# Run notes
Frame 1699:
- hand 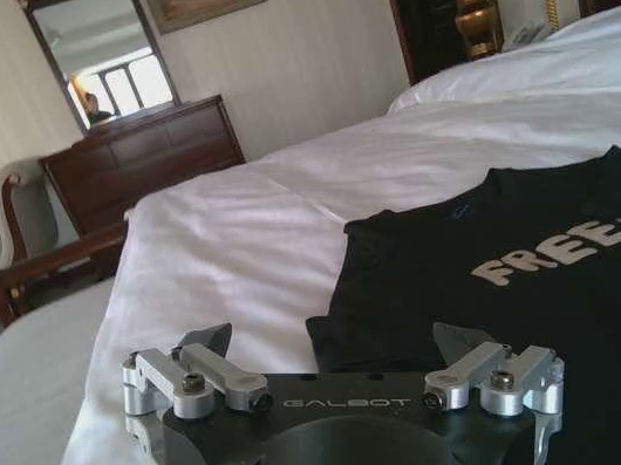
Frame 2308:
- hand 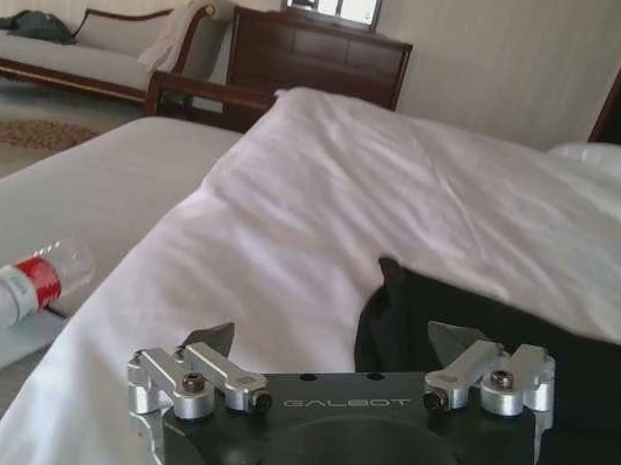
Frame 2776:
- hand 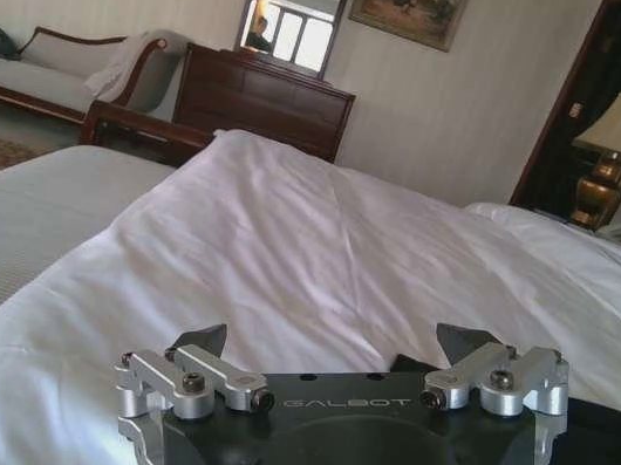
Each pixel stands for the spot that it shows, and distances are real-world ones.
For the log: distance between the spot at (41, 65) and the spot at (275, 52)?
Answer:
172 centimetres
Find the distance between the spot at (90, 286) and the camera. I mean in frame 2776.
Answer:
47 centimetres
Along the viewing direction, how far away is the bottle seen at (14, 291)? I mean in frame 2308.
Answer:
50 centimetres
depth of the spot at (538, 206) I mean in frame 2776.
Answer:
372 centimetres
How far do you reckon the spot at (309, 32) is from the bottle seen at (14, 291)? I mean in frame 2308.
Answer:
282 centimetres
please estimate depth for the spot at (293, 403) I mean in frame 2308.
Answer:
13 centimetres
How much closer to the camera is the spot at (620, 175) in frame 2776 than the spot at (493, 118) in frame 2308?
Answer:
103 centimetres
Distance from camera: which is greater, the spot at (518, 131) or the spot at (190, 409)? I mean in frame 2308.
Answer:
The spot at (518, 131)
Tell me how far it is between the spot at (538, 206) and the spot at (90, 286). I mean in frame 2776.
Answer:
386 centimetres
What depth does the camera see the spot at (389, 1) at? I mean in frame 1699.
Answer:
360 centimetres
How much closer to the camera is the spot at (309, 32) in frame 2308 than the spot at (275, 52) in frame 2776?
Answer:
48 centimetres
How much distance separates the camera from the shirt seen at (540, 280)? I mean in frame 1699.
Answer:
41 centimetres
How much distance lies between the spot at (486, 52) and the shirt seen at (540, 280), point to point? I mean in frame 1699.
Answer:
246 centimetres
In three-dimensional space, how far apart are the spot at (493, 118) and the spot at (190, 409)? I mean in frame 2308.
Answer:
382 centimetres
